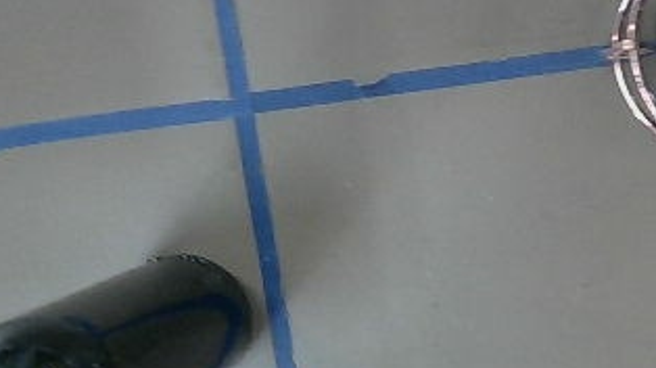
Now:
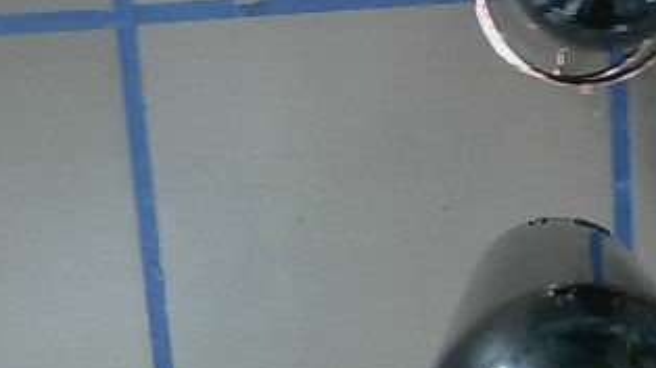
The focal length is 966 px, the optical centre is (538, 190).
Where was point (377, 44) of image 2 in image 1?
[505, 119]
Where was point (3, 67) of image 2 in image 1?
[123, 168]
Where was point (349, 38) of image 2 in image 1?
[476, 114]
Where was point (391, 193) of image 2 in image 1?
[527, 272]
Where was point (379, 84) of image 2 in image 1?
[509, 160]
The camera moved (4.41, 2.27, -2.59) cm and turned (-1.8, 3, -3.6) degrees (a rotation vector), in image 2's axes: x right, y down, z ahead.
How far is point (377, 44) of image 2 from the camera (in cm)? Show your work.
In image 1: (505, 119)
Lens distortion: small
With the camera's turn undone = (505, 119) rotated by (1.8, -3, 3.6) degrees = (460, 85)
Parallax in x = 460 - 377 = 83 px
Pixels from centre = 460 - 538 = -78 px
Depth = (focal length · move right - pixels from centre · move ahead) / parallax = (966 · 4.41 - (-78) · (-2.59)) / 83 = (4260.06 - 202.02) / 83 = 4058.04 / 83 = 48.9 cm
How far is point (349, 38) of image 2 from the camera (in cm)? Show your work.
In image 1: (476, 114)
Lens distortion: small
With the camera's turn undone = (476, 114) rotated by (1.8, -3, 3.6) degrees = (431, 78)
Parallax in x = 431 - 349 = 82 px
Pixels from centre = 431 - 538 = -107 px
Depth = (focal length · move right - pixels from centre · move ahead) / parallax = (966 · 4.41 - (-107) · (-2.59)) / 82 = (4260.06 - 277.13) / 82 = 3982.93 / 82 = 48.6 cm
